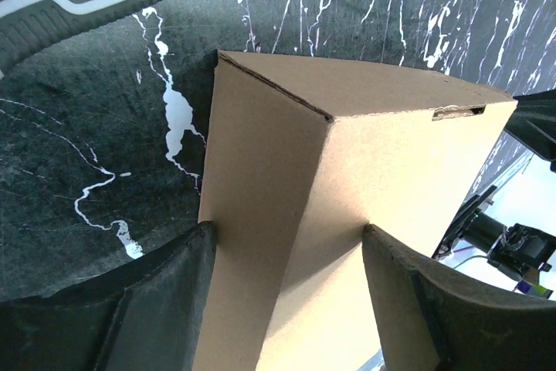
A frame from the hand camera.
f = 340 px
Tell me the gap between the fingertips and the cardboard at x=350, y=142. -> 6.2 centimetres.
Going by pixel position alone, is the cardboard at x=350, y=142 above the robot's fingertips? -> Yes.
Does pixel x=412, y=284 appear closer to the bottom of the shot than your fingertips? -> Yes.
